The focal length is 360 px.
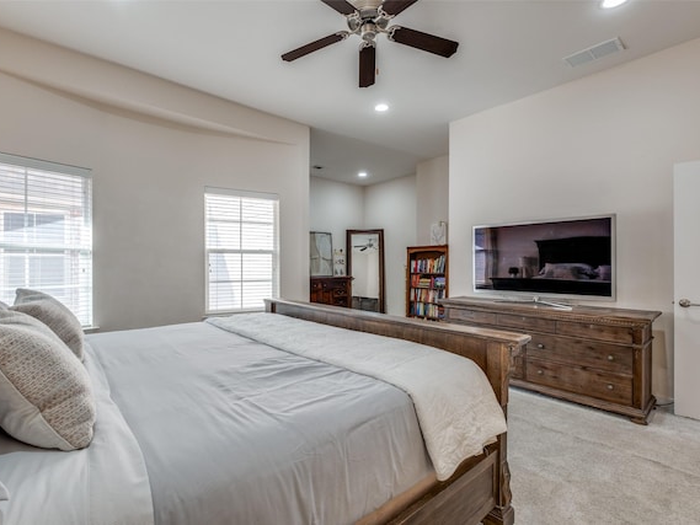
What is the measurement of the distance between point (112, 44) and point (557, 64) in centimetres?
380

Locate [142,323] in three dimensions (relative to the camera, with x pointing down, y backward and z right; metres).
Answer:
(0.62, -3.54, -2.09)

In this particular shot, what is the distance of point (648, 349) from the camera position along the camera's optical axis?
298 centimetres

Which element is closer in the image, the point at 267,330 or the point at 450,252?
the point at 267,330

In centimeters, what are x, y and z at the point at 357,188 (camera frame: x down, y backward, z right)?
(-160, -783, 15)

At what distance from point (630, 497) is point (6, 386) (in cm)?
267

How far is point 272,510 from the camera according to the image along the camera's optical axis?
90cm

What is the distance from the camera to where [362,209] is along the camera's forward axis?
312 inches

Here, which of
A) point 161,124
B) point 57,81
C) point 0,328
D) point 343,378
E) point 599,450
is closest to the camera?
point 0,328

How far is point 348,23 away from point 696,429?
3697mm

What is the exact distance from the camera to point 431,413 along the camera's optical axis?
1.33m

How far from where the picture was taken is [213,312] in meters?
4.07

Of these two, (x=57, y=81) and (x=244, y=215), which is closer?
(x=57, y=81)

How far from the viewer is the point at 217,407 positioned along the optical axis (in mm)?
1174

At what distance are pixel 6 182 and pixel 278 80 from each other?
96.0 inches

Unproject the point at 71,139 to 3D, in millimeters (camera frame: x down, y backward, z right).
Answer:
(-1090, -3101, -2466)

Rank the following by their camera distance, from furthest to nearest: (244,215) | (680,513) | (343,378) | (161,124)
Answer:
(244,215), (161,124), (680,513), (343,378)

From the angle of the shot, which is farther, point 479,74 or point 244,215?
point 244,215

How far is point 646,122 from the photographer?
320cm

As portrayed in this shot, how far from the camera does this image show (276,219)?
451cm

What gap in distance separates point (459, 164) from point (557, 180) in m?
1.16

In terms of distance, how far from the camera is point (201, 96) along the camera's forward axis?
3705 mm

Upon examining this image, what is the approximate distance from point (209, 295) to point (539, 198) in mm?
3723
